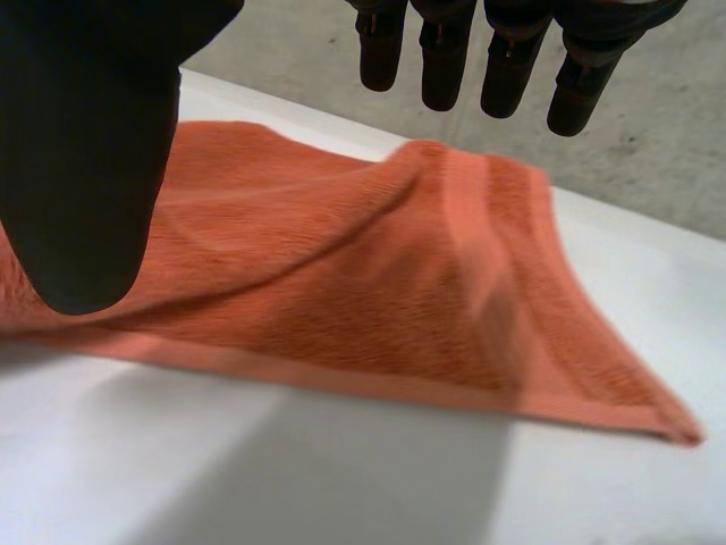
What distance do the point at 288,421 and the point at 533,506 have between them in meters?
0.070

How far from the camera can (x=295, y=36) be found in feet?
2.220

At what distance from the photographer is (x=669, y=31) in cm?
47.5

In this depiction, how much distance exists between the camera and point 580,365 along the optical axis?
6.91 inches

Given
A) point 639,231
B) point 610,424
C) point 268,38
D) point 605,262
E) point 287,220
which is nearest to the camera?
point 610,424

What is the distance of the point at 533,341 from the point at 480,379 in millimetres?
41

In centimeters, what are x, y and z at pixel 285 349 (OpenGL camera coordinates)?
(-2.4, -2.7, -14.8)

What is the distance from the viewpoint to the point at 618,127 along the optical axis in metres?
0.524

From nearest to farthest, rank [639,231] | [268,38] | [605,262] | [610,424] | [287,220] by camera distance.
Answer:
[610,424] < [287,220] < [605,262] < [639,231] < [268,38]

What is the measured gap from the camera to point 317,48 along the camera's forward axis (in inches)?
26.21

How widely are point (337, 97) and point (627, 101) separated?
386 mm

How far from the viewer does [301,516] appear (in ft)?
0.341

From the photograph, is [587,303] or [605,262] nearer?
[587,303]

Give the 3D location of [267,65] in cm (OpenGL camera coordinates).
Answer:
(-14.8, 32.7, -71.6)

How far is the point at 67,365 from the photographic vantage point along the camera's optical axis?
0.124m

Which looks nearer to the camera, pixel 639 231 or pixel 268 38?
pixel 639 231

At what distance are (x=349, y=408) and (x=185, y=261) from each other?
0.277 feet

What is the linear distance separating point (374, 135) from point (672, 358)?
1.566ft

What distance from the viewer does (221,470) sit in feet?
0.358

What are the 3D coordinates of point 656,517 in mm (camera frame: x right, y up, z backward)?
(83, -70, -124)

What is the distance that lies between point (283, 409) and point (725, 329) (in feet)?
0.858

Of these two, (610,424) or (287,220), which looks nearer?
(610,424)

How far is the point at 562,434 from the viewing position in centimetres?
14.2
